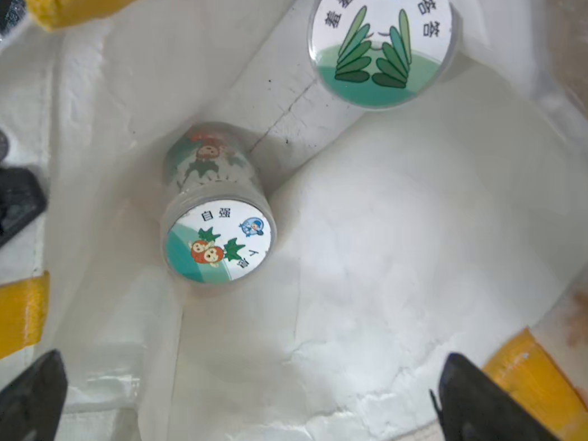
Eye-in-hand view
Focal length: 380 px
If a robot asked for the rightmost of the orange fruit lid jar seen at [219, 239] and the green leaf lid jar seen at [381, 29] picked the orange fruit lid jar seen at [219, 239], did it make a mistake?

yes

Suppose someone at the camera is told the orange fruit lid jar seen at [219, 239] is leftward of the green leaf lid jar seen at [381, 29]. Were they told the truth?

yes

